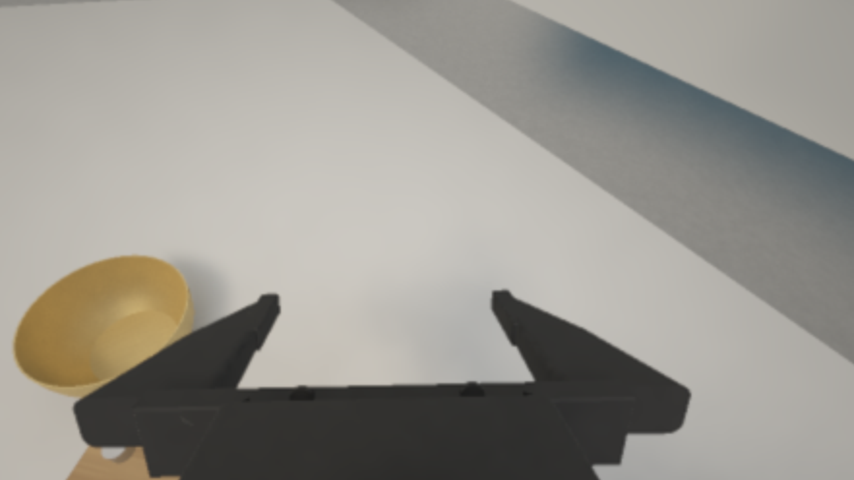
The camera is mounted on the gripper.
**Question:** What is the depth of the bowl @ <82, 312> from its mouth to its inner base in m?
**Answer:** approx. 0.060 metres

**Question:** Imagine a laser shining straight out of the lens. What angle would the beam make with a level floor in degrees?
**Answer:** approx. 48°

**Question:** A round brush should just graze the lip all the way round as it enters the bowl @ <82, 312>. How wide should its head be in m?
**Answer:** approx. 0.116 metres

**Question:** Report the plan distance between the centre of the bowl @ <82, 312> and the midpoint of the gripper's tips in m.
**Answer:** approx. 0.222 metres

